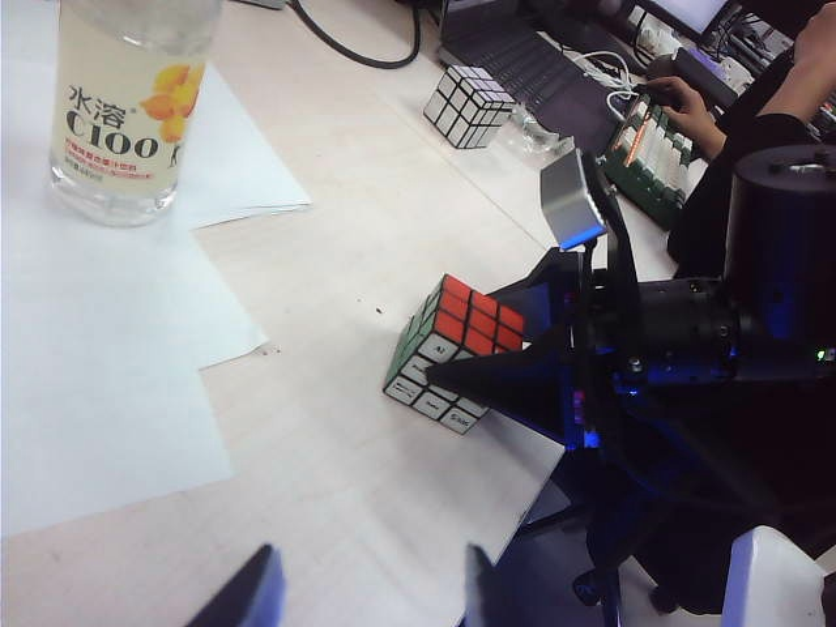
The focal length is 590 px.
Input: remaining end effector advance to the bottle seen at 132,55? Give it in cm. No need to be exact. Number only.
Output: 22
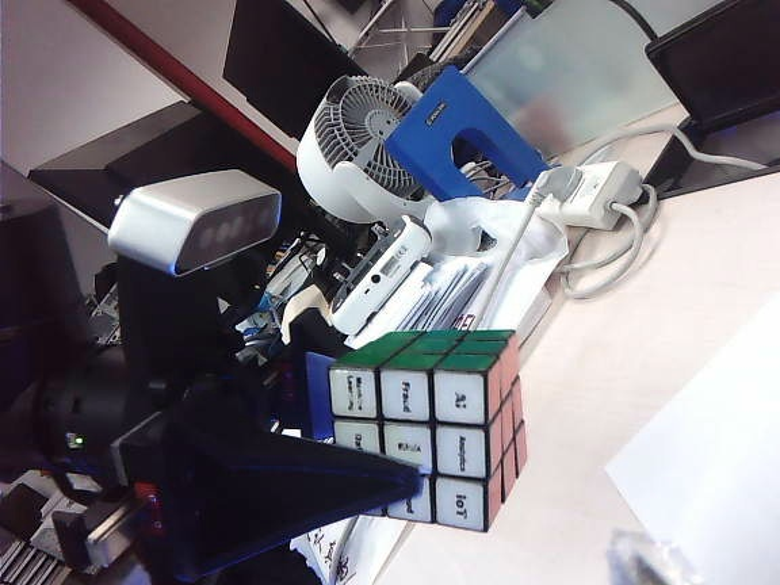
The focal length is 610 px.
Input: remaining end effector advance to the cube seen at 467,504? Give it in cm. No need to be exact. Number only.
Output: 8
